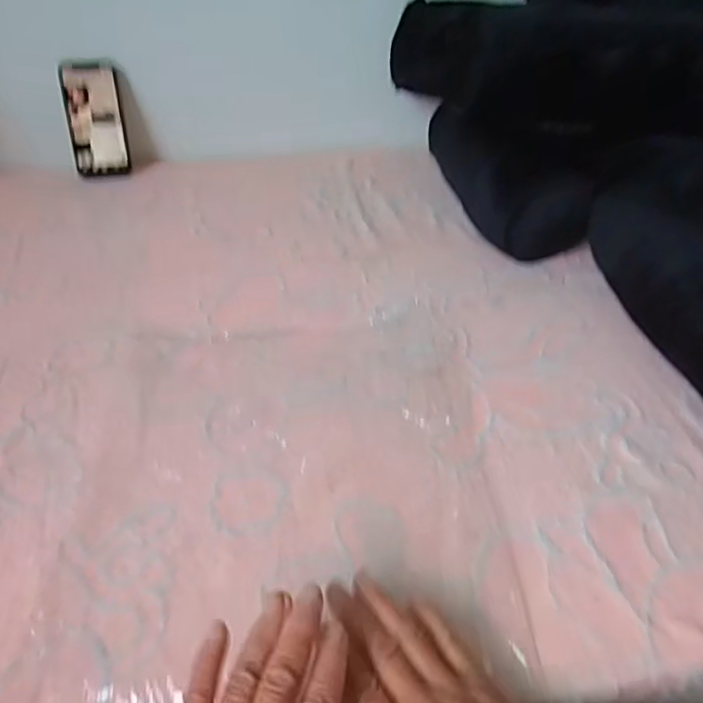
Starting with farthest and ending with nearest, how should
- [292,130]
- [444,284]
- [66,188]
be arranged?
1. [292,130]
2. [66,188]
3. [444,284]

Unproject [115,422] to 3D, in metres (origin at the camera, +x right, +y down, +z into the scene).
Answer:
(-0.190, 0.057, 0.472)

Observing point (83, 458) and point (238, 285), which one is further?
point (238, 285)

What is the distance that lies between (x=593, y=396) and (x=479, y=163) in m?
0.290

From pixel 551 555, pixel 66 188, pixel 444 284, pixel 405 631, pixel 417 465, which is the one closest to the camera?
pixel 405 631

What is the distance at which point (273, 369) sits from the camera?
52.3 cm

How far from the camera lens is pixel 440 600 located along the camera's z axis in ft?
1.194

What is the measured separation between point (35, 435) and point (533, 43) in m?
0.601

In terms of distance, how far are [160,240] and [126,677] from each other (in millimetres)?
491

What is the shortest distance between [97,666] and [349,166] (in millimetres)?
711

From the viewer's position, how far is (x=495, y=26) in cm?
59.4

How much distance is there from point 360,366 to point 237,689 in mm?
284

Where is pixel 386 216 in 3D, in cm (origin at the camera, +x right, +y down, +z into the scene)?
(4.5, -17.4, 75.3)

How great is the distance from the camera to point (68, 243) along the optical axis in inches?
26.81

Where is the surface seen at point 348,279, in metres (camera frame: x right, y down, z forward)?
(-0.004, -0.078, 0.636)

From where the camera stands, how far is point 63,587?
1.210ft

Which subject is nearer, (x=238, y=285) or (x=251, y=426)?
(x=251, y=426)

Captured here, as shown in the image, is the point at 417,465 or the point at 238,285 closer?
the point at 417,465

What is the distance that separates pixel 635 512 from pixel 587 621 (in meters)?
0.095

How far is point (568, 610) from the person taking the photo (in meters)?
0.366

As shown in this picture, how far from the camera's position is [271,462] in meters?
0.442

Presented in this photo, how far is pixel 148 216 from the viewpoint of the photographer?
28.93 inches

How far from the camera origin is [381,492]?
0.424 meters
